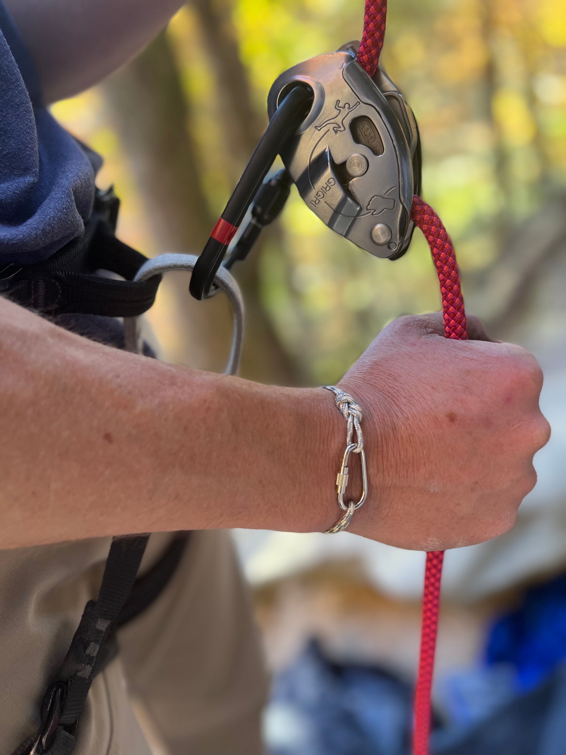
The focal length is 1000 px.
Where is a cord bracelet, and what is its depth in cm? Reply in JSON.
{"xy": [351, 447], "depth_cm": 42.1}
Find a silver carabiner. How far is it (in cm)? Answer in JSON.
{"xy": [346, 476], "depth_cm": 42.4}
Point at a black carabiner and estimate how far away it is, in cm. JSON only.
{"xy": [249, 186], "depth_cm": 44.7}
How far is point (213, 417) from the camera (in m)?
0.404
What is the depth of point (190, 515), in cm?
41.0
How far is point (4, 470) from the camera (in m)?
0.370
